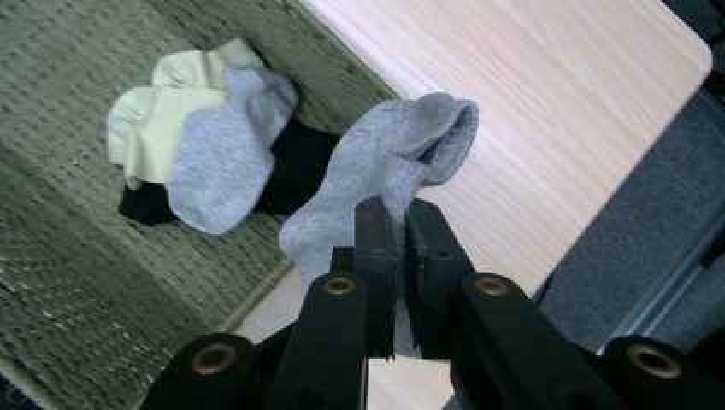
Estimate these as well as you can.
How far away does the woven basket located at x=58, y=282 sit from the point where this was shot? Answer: around 28.7 centimeters
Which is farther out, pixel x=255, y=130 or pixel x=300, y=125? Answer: pixel x=300, y=125
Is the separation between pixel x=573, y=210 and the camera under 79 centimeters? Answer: yep
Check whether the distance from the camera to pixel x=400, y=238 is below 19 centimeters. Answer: yep
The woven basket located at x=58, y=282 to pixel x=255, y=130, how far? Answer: around 19.5 centimeters
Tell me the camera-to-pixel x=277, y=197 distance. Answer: around 29.3 centimeters
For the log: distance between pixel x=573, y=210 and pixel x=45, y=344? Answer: around 42.5 centimeters
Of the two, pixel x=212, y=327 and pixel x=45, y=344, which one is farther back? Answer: pixel x=212, y=327
